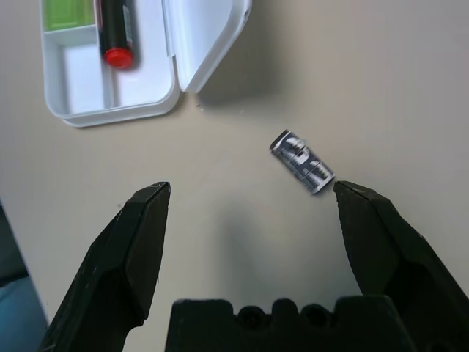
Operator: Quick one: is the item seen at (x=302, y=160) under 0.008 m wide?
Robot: No.
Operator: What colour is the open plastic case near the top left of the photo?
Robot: The open plastic case is white.
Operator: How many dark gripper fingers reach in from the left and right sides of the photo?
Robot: There are two dark gripper fingers.
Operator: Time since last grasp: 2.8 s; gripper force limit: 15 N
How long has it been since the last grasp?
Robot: It has been 2.8 seconds since the last grasp.
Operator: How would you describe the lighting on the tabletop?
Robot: Dim and soft, with blurry shadows
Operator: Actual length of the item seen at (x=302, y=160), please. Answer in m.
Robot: 0.043 m.
